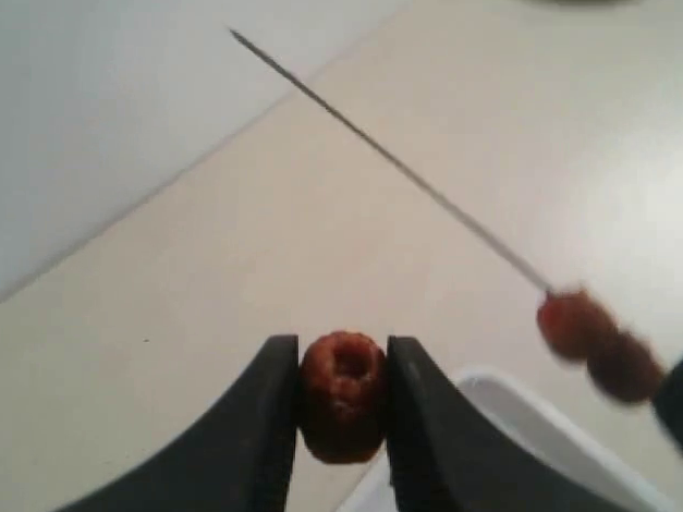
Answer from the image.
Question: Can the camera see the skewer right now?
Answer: yes

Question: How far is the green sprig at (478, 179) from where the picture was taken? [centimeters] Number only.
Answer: can't see any green sprig

